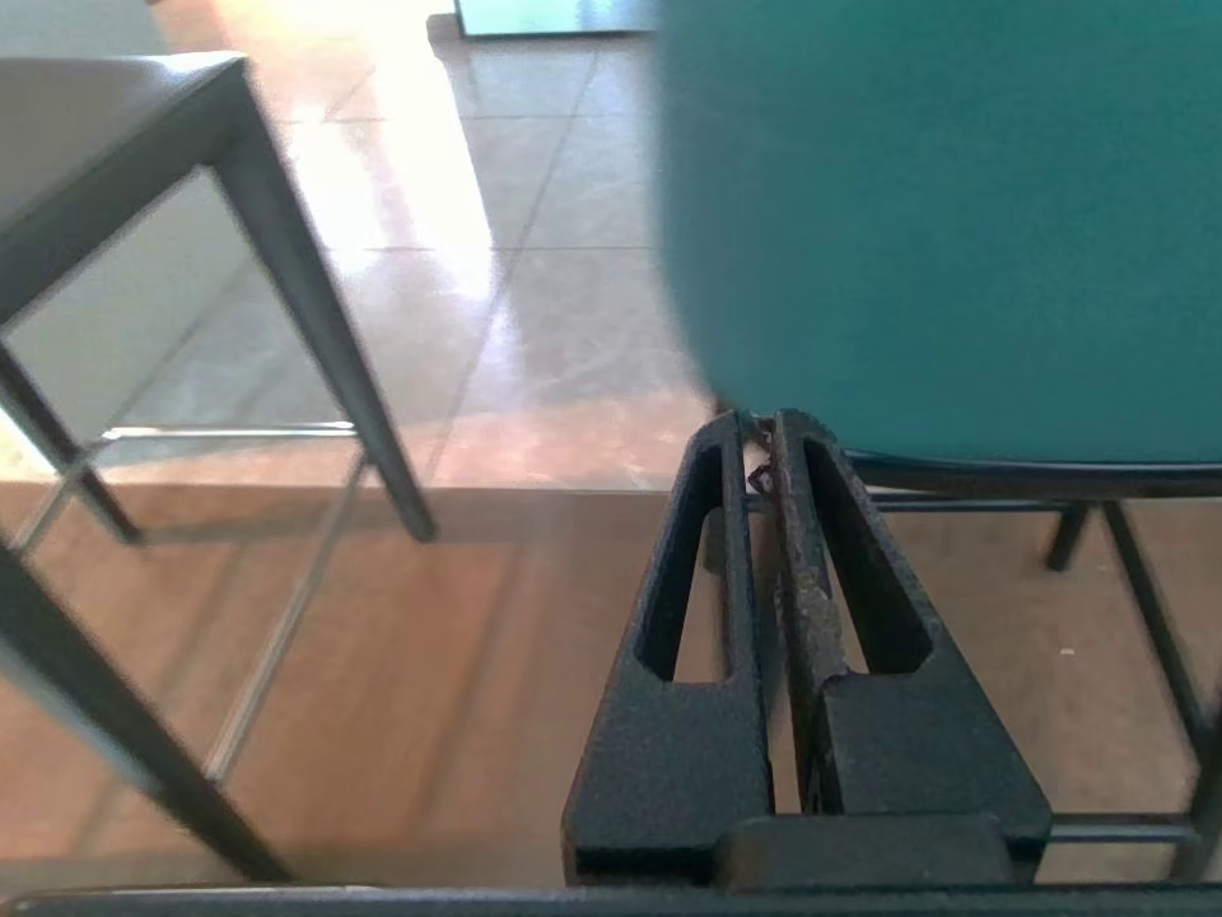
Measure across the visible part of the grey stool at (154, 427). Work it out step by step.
Real span ≈ 53.7 cm
Opposite edges: (154, 59), (154, 799)
Span in the image = 799 − 59 = 740 px
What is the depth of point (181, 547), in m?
0.996
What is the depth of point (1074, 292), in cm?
25.6
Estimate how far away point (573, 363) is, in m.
1.214
